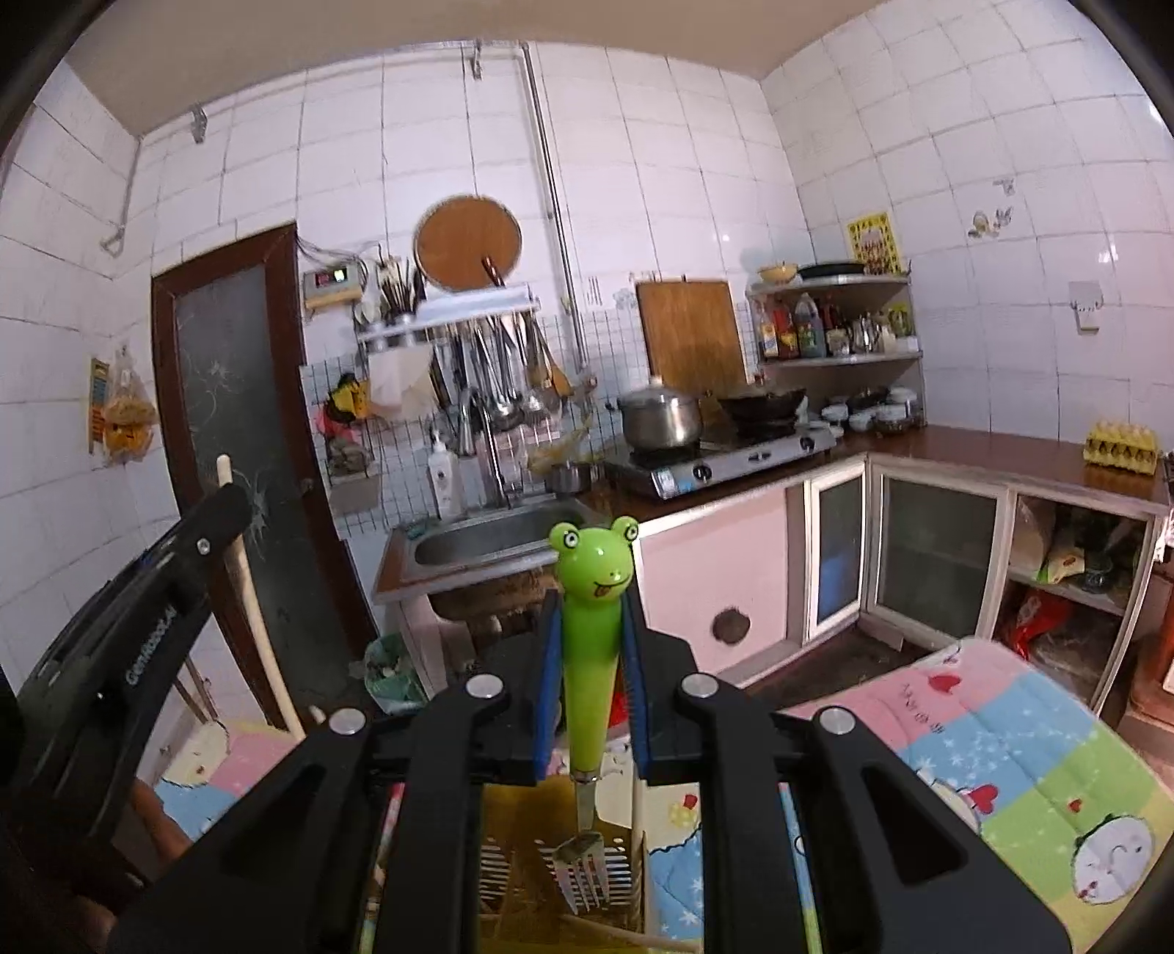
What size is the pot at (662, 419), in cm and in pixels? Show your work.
Real size ≈ 22.6 cm
Opposite edges: (622, 420), (698, 406)
Size in pixels = √((698 − 622)² + (420 − 406)²) = 77 px
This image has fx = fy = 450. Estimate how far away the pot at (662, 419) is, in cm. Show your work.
Depth = focal length × real size ÷ size in pixels = 450 × 22.6 ÷ 77 = 132.1 cm
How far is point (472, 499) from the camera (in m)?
1.460
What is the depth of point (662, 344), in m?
1.623
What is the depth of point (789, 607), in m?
1.392
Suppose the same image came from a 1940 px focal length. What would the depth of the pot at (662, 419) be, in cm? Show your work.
Depth = focal length × real size ÷ size in pixels = 1940 × 22.6 ÷ 77 = 569.4 cm
